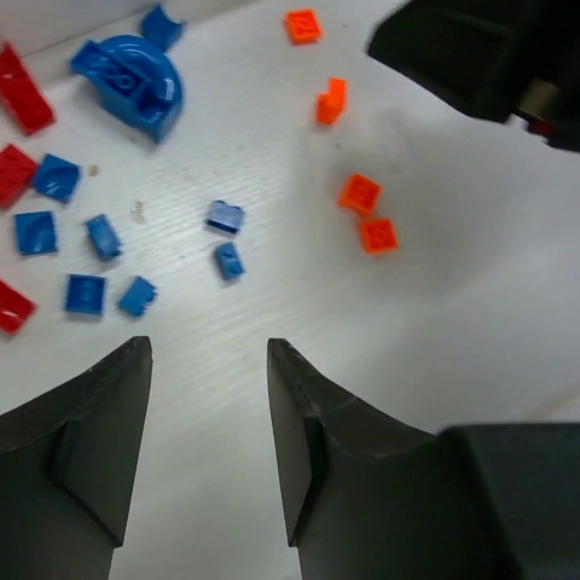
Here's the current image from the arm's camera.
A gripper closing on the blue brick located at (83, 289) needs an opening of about 1.6 centimeters.
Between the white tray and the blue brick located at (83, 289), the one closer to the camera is the blue brick.
